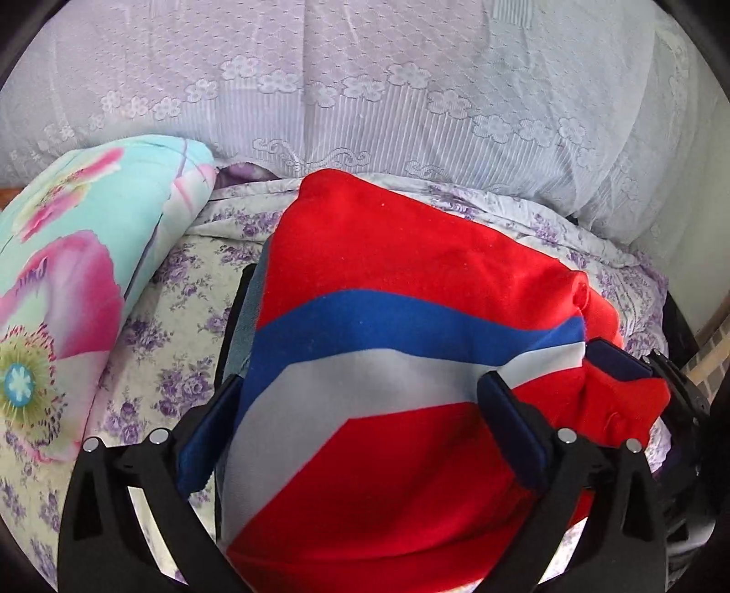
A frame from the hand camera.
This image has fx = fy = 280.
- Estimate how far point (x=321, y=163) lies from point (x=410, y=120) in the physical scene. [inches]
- approximately 5.5 in
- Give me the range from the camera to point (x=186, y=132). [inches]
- approximately 11.7 in
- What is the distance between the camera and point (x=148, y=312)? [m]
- approximately 0.254 m
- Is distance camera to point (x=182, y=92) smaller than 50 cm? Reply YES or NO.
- YES
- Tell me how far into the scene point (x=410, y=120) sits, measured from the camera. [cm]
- approximately 29.5 cm
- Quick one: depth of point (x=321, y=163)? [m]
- approximately 0.361 m
